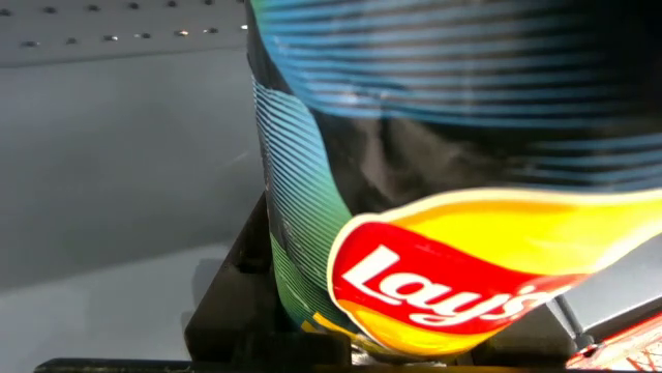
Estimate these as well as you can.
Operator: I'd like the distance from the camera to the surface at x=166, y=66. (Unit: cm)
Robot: 26.4 centimeters
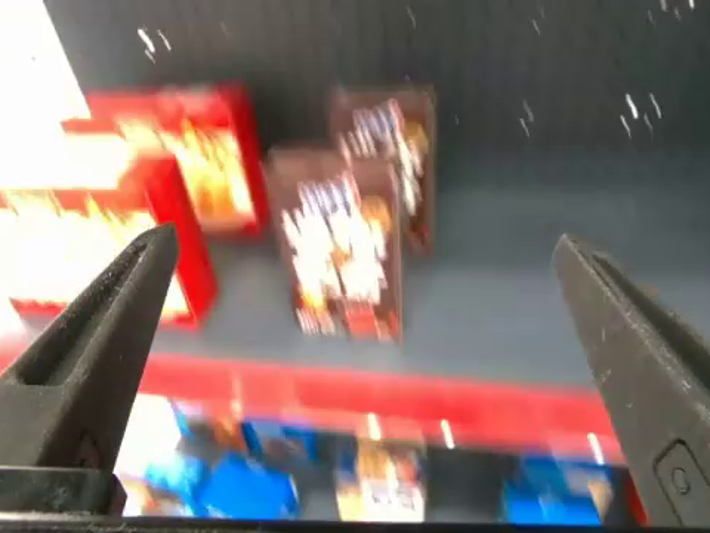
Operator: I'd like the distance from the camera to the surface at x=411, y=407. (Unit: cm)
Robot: 37.4 centimeters
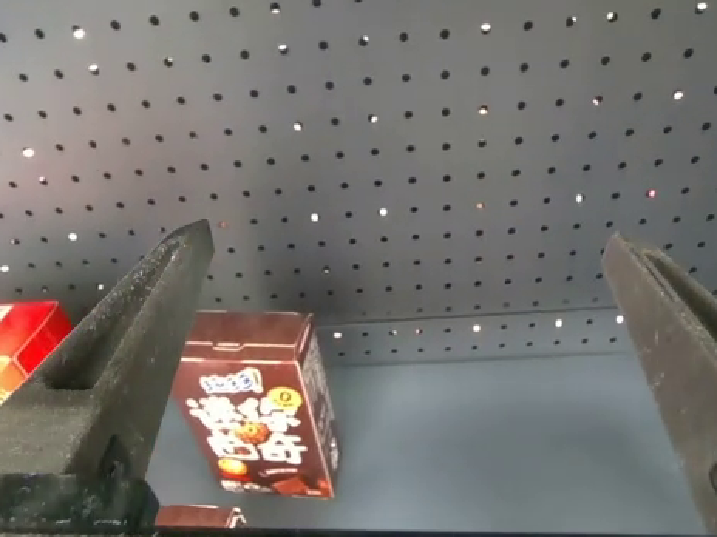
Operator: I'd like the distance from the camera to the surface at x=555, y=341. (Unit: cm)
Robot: 46.6 centimeters
